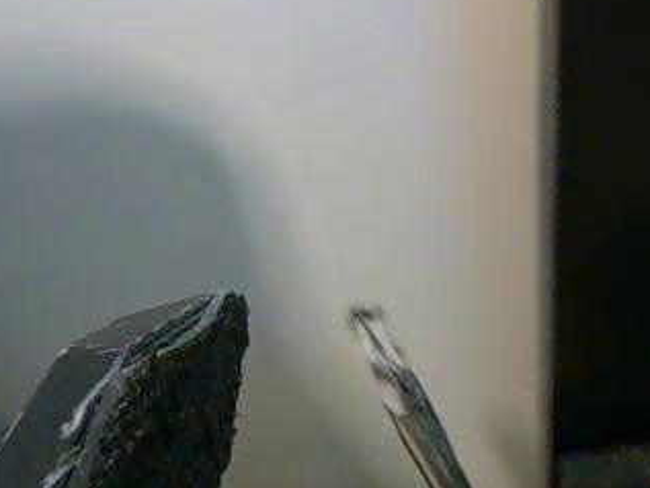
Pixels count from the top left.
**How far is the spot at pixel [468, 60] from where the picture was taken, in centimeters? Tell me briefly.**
Seen from the camera, the spot at pixel [468, 60] lies at a depth of 46.7 cm.

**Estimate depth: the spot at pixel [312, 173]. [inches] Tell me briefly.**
From where the picture was taken, the spot at pixel [312, 173] is about 20.7 in away.

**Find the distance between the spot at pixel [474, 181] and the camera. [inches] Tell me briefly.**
The spot at pixel [474, 181] appears at a camera distance of 20.5 in.

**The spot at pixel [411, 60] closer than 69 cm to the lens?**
yes

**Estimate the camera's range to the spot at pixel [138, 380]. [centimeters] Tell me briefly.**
The distance between the lens and the spot at pixel [138, 380] is 8.0 cm.

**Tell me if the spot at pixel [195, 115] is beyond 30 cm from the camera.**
yes

